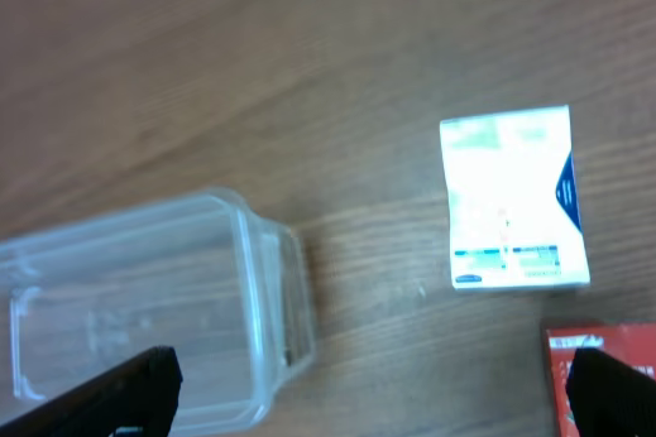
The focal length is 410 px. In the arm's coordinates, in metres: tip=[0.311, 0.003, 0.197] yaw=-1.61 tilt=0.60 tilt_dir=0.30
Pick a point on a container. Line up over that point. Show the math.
Container: at (176, 273)
Going straight down, the gripper lands at: (434, 305)
Gap right in the picture ≈ -0.219 m
Gap up in the picture ≈ 0.022 m
Picture right, in the arm's axes = (cos(yaw), sin(yaw)) = (cos(-1.61), sin(-1.61)) = (-0.039, -0.999)
Picture up, in the arm's axes = (-sin(yaw), cos(yaw)) = (0.999, -0.039)
Move = gap right × picture right + gap up × picture up = -0.219 × (-0.039, -0.999) + 0.022 × (0.999, -0.039) = (0.031, 0.218) m
Goal = tip + move = (0.311, 0.003) + (0.031, 0.218) = (0.342, 0.221) m
Length of the move = √(0.031² + 0.218²) = 0.220 m
Lined up before moving (within 0.02 m)? 0.220 ≥ 0.02, so no
